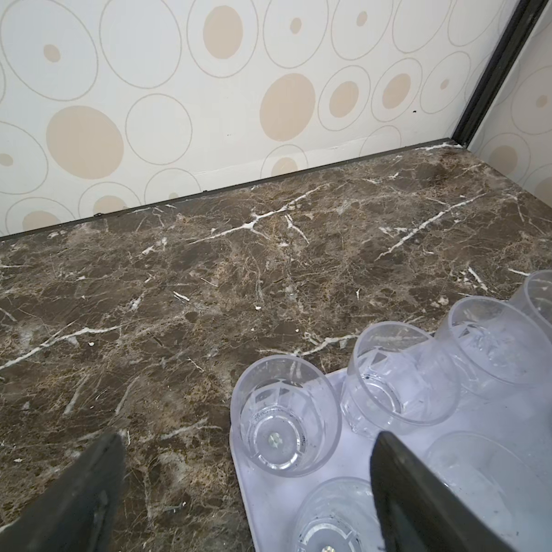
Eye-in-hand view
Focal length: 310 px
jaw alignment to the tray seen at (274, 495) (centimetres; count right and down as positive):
+3, +20
